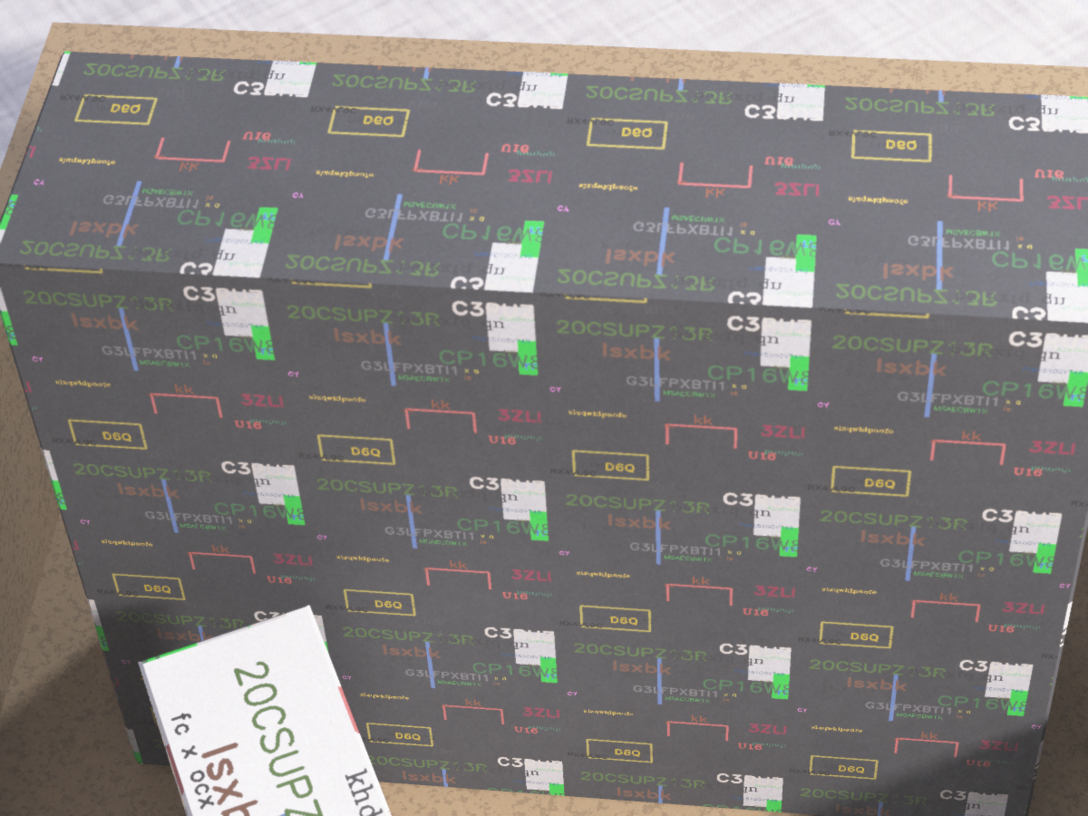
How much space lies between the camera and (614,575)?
19.64 inches

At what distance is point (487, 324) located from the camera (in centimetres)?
44.6

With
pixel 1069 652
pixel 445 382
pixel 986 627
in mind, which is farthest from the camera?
pixel 1069 652

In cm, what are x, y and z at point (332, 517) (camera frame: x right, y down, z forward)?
(-4.3, 2.2, 49.5)

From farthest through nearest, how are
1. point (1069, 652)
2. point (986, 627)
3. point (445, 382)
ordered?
point (1069, 652) > point (986, 627) > point (445, 382)

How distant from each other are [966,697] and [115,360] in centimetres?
19.3

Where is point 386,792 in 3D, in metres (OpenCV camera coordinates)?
(-0.037, 0.090, 0.570)

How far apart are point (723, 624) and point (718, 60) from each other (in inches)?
6.84

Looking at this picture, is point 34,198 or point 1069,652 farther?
point 1069,652

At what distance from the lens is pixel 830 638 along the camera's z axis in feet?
1.663

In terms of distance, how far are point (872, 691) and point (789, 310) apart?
11.8cm

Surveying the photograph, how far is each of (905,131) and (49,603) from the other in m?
0.262

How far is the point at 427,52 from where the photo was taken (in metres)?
0.625

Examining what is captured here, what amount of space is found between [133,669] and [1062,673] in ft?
0.720

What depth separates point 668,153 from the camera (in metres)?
0.461

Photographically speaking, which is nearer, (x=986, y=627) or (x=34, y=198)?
(x=34, y=198)

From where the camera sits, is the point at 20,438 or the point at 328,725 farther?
the point at 20,438

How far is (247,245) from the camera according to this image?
449 mm

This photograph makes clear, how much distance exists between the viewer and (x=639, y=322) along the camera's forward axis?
1.447 ft

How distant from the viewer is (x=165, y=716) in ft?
1.560

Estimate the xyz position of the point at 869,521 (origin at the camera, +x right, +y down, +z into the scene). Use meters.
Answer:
(0.064, 0.022, 0.476)

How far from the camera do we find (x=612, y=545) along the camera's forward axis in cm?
49.1

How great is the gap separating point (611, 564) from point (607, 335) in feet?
0.226
